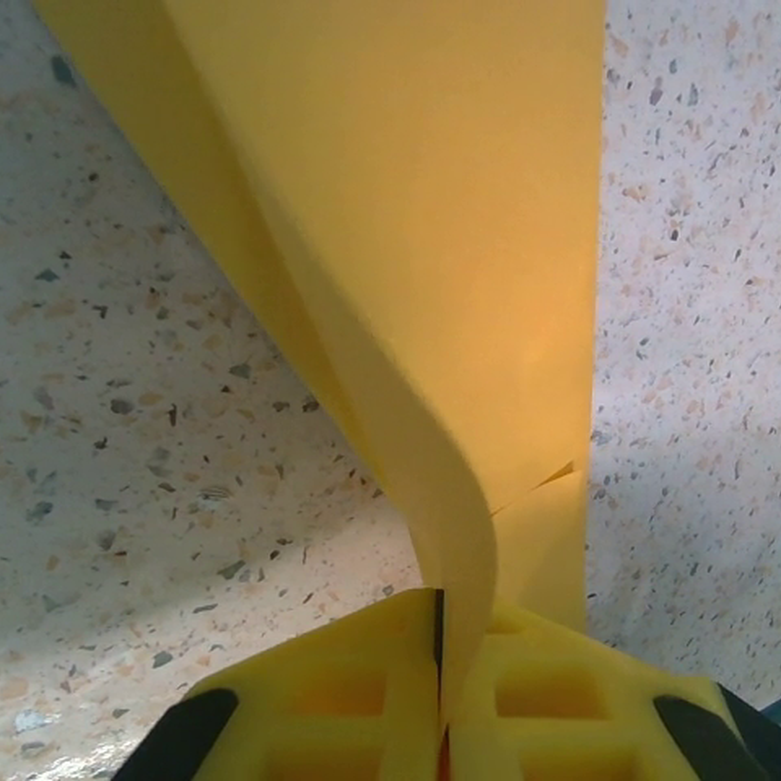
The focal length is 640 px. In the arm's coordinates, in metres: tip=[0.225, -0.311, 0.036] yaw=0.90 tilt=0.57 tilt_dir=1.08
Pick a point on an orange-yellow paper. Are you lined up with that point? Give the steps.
Orange-yellow paper: pixel (379, 163)
Spot straight below the gripper: (368, 536)
Offset right in the image ≈ 0.004 m
Offset up in the image ≈ 0.063 m
Image right, in the arm's axes = (cos(yaw), sin(yaw)) = (cos(0.90), sin(0.90)) = (0.622, 0.783)
Image up, in the arm's axes = (-sin(yaw), cos(yaw)) = (-0.783, 0.622)
Move = offset right × image right + offset up × image up = 0.004 × (0.622, 0.783) + 0.063 × (-0.783, 0.622) = (-0.047, 0.042) m
New position = tip + move = (0.225, -0.311) + (-0.047, 0.042) = (0.178, -0.269) m
Length of the move = √((-0.047)² + 0.042²) = 0.063 m
Lined up (within 0.02 m)? 0.063 ≥ 0.02, so no
